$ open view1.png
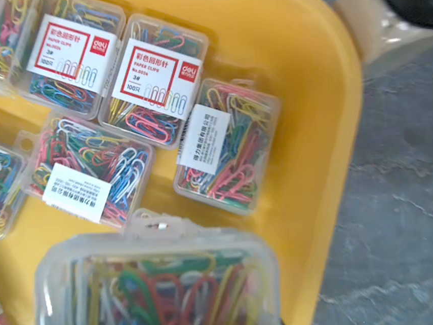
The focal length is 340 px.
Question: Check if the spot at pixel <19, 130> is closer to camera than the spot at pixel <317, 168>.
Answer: no

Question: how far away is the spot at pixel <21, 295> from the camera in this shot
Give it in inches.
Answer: Around 7.8 inches.

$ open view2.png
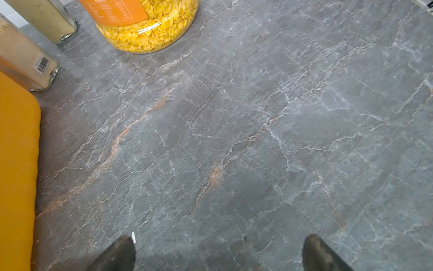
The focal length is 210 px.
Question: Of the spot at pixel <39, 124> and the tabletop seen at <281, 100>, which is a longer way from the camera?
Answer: The spot at pixel <39, 124> is the more distant one.

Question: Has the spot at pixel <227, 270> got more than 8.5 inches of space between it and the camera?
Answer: no

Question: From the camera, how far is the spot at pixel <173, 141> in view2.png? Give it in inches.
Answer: Approximately 8.3 inches.

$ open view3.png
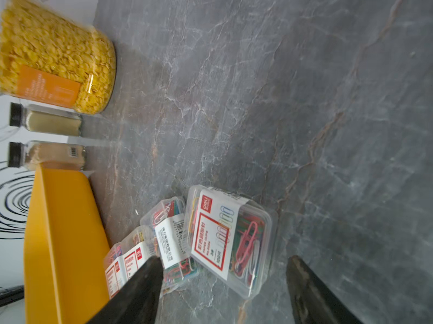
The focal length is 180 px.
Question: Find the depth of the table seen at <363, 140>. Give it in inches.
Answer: Estimated at 3.7 inches.

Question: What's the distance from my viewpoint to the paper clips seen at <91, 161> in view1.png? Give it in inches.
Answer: The paper clips seen at <91, 161> in view1.png sits about 7.6 inches away.

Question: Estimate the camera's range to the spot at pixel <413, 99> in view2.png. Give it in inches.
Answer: Around 6.9 inches.

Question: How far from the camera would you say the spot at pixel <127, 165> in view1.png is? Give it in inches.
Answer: Approximately 7.6 inches.

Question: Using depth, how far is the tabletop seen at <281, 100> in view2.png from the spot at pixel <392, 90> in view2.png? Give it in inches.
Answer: About 3.7 inches, straight-line.

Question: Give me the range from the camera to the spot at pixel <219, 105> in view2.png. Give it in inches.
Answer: About 8.5 inches from the camera.

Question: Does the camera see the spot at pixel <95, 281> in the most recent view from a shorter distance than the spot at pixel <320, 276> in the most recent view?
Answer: no

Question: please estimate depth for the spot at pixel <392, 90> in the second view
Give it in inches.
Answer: Somewhere near 7.2 inches.

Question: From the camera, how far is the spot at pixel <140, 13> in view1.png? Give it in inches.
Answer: Somewhere near 8.0 inches.

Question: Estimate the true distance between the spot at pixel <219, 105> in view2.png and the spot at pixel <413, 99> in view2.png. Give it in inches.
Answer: Estimated: 6.7 inches.

